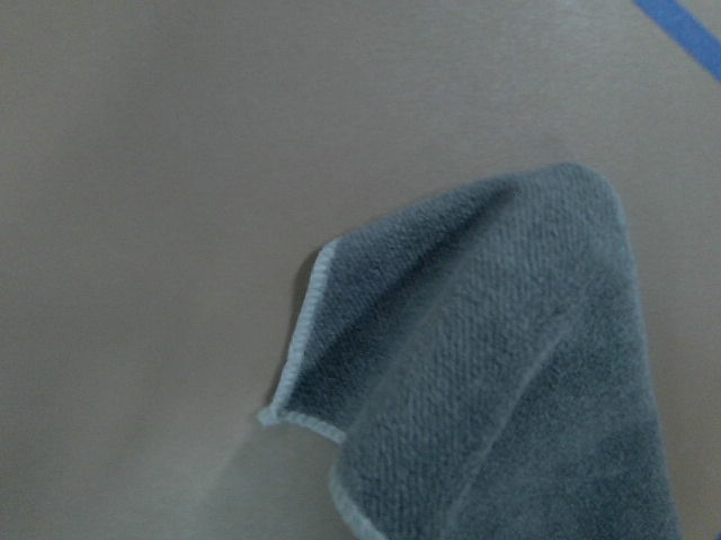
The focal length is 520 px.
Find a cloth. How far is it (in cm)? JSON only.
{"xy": [466, 353], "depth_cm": 15.5}
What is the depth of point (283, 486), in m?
0.183
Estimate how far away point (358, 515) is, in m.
0.145
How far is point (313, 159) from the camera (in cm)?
16.6
